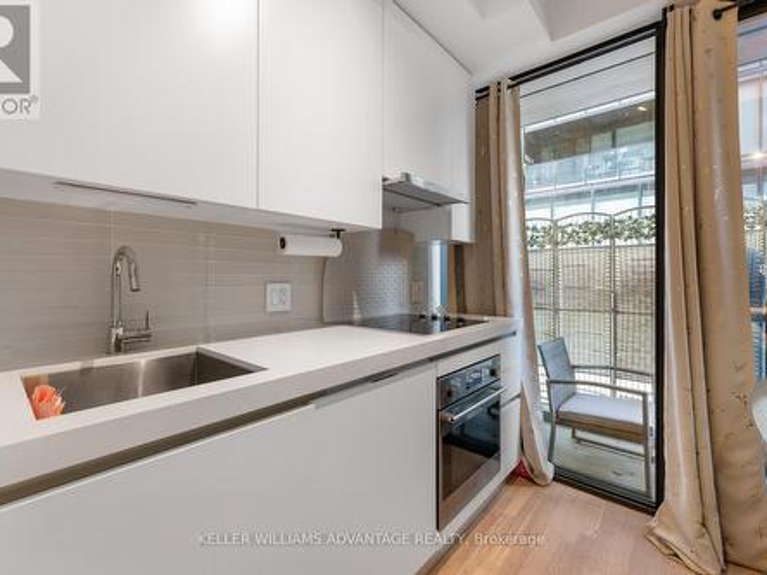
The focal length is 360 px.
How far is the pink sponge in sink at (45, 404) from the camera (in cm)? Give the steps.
Edges: (46, 383), (46, 419)
Real size ≈ 7.1 cm
Apparent size = 419 - 383 = 36 px
Distance = focal length * real size / apparent size = 360 * 7.1 / 36 = 71.0 cm
